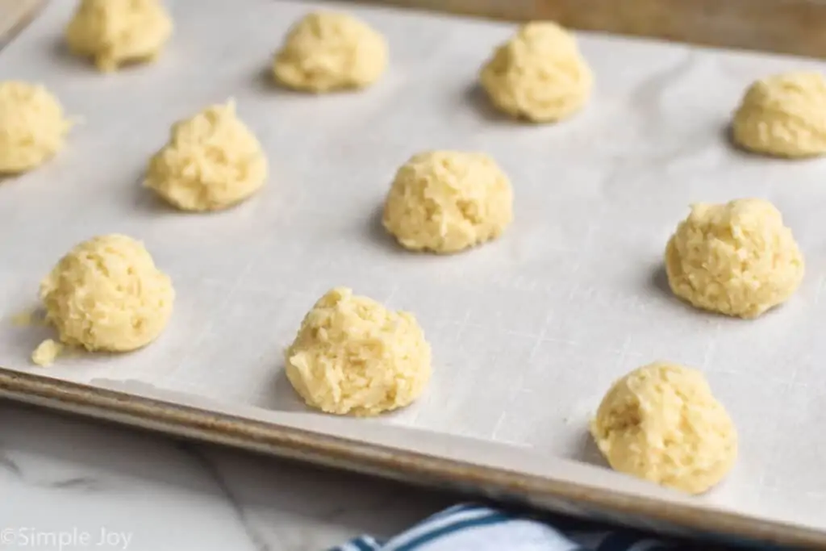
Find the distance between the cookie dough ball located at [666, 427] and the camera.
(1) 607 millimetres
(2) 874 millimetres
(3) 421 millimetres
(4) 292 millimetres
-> (3)
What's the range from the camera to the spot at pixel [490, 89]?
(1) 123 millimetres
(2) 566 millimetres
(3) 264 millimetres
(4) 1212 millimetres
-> (2)
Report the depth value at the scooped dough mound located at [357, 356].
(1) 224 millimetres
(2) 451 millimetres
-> (2)
